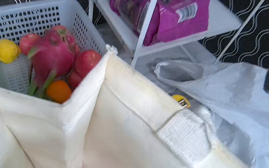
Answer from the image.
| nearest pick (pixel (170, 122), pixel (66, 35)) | pixel (170, 122) |
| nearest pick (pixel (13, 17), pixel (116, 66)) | pixel (116, 66) |
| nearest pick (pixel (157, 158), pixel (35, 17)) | pixel (157, 158) |
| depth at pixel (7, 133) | 165 mm |
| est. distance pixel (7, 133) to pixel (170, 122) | 145 mm |
